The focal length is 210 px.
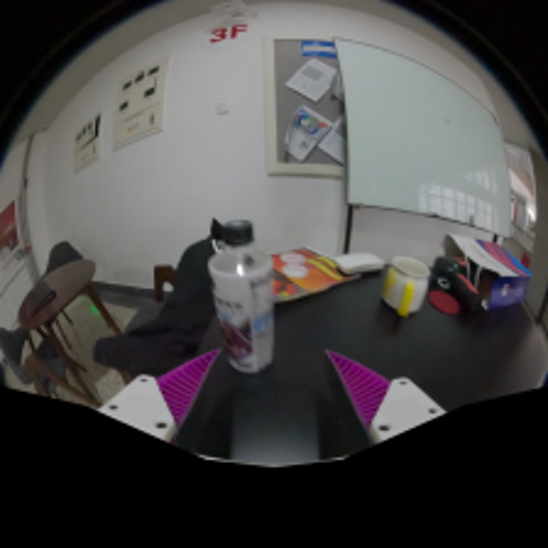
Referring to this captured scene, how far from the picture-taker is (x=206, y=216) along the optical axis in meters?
1.304

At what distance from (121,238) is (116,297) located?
650mm

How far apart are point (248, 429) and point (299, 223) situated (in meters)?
1.180

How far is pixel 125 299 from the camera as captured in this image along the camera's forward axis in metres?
1.688

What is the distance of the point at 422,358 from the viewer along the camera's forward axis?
0.254 meters

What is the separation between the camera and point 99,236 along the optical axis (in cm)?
148.0

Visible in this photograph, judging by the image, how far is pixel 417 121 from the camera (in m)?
0.551

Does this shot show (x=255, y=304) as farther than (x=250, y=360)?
No

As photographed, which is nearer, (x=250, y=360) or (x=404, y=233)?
(x=250, y=360)

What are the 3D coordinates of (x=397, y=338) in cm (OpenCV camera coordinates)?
(20.4, 10.9, 30.0)

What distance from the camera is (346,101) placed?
0.588 m

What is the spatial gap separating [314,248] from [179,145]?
1103 millimetres

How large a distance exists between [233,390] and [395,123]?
0.982 m

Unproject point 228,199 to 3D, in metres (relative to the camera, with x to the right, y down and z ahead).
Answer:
(-0.280, -0.453, 1.240)

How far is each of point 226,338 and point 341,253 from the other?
118.2 cm

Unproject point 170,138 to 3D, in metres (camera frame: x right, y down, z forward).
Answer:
(-0.683, -0.884, 1.063)

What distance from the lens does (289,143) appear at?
1.025 meters

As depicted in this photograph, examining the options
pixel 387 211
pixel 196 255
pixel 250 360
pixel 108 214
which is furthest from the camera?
pixel 108 214

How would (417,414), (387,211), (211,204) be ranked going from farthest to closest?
1. (211,204)
2. (387,211)
3. (417,414)

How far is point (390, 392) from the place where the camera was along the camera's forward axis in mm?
86

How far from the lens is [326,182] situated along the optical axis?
44.11 inches

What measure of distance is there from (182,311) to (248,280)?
0.404 meters

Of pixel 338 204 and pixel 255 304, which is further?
pixel 338 204
